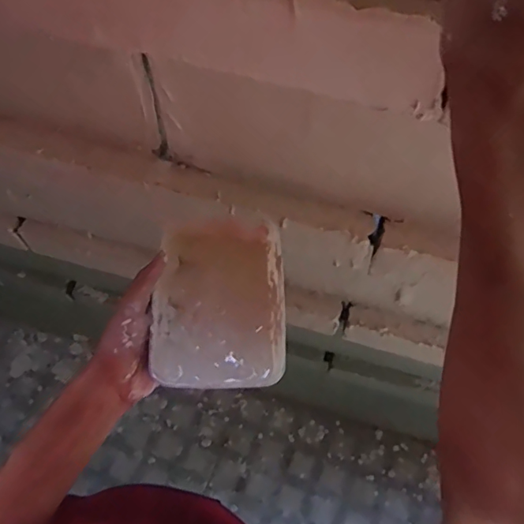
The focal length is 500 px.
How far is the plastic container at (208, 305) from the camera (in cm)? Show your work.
Edge pixels: (217, 221), (217, 389)
True size ≈ 15.6 cm
Size in the image = 389 - 221 = 168 px
Depth = focal length × true size / size in the image = 500 × 15.6 / 168 = 46.4 cm
